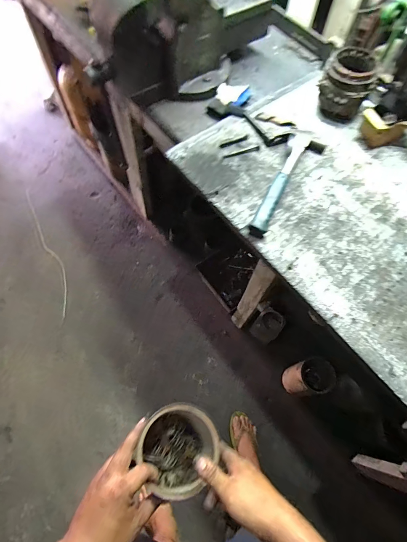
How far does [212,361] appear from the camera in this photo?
4.515 ft

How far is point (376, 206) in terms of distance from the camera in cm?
69.3

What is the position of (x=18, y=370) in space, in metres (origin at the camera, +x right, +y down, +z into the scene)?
(-0.824, 0.446, 1.330)

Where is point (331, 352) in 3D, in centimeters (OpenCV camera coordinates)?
(53.0, 33.7, 120.9)

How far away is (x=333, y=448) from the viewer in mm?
1212

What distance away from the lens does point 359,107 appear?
0.812 metres

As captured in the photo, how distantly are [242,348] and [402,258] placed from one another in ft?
2.897

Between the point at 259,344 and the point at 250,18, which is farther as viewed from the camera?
the point at 259,344

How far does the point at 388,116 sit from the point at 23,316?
167.5 centimetres

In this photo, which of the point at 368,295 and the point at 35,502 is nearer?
the point at 368,295

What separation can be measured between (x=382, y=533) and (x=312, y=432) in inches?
16.16

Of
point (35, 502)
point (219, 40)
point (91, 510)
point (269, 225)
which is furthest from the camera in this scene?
point (35, 502)

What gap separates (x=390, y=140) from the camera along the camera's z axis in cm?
76.4

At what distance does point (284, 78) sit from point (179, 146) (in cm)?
42.8

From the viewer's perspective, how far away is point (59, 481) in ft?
3.845

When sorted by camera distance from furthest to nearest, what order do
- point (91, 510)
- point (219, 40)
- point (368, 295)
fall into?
point (219, 40)
point (368, 295)
point (91, 510)

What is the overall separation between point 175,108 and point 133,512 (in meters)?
0.931

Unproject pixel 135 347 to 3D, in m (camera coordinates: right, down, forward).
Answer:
(-0.319, 0.361, 1.391)

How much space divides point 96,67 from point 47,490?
1.465 metres

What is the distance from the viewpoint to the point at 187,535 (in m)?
1.113

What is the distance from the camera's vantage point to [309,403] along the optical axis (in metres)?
1.265

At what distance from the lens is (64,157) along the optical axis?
6.076 ft
